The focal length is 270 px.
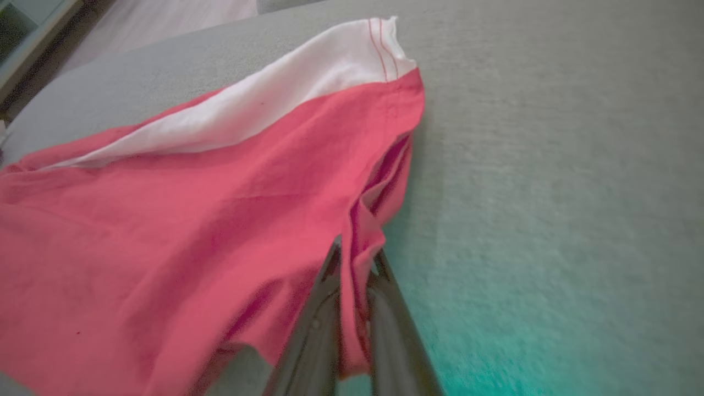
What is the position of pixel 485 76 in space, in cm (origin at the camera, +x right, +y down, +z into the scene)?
(7.0, -7.6, 14.1)

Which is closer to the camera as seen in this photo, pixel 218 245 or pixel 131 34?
pixel 218 245

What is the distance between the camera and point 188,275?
11.7 centimetres

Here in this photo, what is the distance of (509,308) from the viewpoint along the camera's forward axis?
0.317ft

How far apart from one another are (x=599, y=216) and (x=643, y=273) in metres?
0.02

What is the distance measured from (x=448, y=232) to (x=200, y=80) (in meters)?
0.24

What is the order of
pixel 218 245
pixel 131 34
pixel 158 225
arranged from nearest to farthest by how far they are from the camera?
1. pixel 218 245
2. pixel 158 225
3. pixel 131 34

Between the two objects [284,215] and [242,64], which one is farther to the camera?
[242,64]

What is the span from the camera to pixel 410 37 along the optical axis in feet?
0.57

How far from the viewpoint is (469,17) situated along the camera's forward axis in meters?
0.17

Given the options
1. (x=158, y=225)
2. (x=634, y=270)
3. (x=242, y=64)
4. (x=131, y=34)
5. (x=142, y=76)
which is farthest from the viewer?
(x=131, y=34)

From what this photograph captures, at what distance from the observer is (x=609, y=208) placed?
100 mm

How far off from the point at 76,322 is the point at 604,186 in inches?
9.69

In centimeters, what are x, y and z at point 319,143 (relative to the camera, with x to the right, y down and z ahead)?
(-1.6, -3.7, 13.1)

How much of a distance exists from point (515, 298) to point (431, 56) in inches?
5.48

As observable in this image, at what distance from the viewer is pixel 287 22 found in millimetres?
236

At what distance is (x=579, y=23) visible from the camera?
0.14 metres

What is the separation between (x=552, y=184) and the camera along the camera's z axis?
10.9 cm

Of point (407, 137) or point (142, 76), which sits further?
point (142, 76)

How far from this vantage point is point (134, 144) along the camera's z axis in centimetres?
16.1

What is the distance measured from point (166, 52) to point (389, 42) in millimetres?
279

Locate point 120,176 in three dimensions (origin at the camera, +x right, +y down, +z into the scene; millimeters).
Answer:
(-144, -28, 166)

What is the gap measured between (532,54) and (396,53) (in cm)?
7.3
